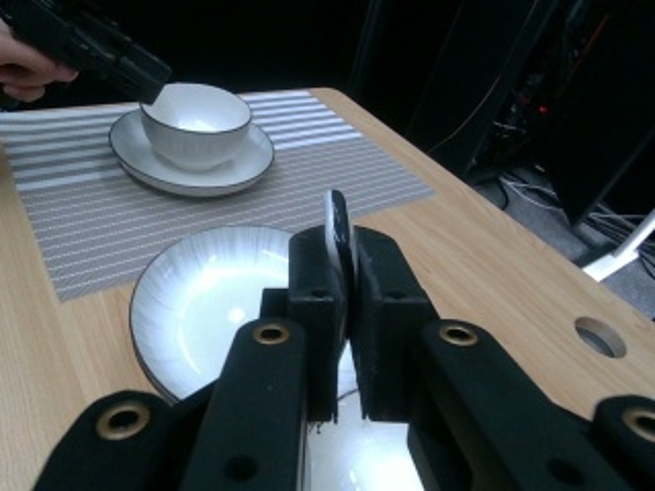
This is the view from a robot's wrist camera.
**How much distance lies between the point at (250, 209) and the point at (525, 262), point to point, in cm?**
31.4 centimetres

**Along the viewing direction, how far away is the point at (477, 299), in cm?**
45.1 centimetres

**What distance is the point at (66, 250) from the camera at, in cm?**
36.4 centimetres

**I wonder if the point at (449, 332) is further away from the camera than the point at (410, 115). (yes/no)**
no

